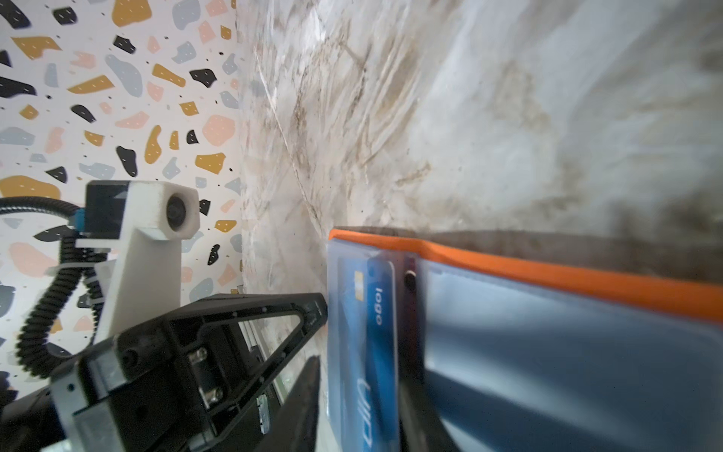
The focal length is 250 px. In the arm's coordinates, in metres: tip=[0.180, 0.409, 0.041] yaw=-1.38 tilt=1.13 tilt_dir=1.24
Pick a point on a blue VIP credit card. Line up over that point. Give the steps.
Blue VIP credit card: at (362, 388)
Going straight down, the gripper lands at: (368, 364)
Gap right in the image ≈ -0.005 m
Gap up in the image ≈ -0.011 m
Image right, in the arm's axes = (cos(yaw), sin(yaw)) = (cos(-1.38), sin(-1.38)) = (0.190, -0.982)
Image up, in the arm's axes = (-sin(yaw), cos(yaw)) = (0.982, 0.190)
Move = gap right · image right + gap up · image up = -0.005 · (0.190, -0.982) + (-0.011) · (0.982, 0.190) = (-0.012, 0.003) m
Target = tip + move = (0.180, 0.409) + (-0.012, 0.003) = (0.168, 0.412) m
Length of the move = √((-0.012)² + 0.003²) = 0.012 m
Lined up already (within 0.02 m)? 0.012 < 0.02, so yes
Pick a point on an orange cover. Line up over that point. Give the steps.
Orange cover: at (546, 275)
Going straight down, the gripper lands at: (368, 364)
Gap right in the image ≈ 0.053 m
Gap up in the image ≈ 0.040 m
Image right, in the arm's axes = (cos(yaw), sin(yaw)) = (cos(-1.38), sin(-1.38)) = (0.190, -0.982)
Image up, in the arm's axes = (-sin(yaw), cos(yaw)) = (0.982, 0.190)
Move = gap right · image right + gap up · image up = 0.053 · (0.190, -0.982) + 0.040 · (0.982, 0.190) = (0.049, -0.044) m
Target = tip + move = (0.180, 0.409) + (0.049, -0.044) = (0.229, 0.365) m
Length of the move = √(0.049² + (-0.044)²) = 0.066 m
Lined up already (within 0.02 m)? 0.066 ≥ 0.02, so no
